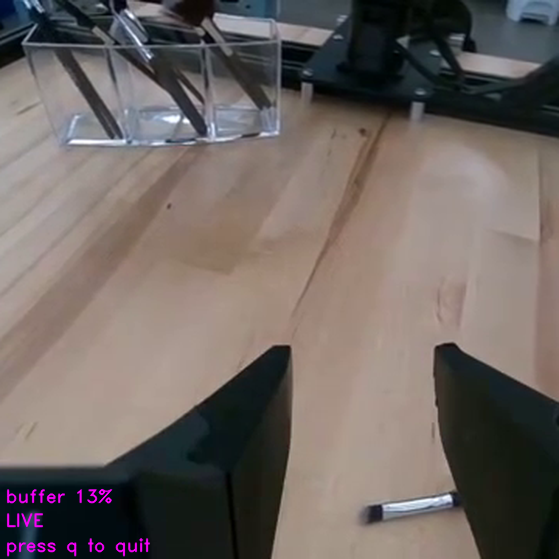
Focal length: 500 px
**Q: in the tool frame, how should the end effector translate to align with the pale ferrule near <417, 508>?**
The offset is 3.1 centimetres to the right and 10.6 centimetres down.

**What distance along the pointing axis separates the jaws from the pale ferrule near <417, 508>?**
Looks like 7.0 centimetres.

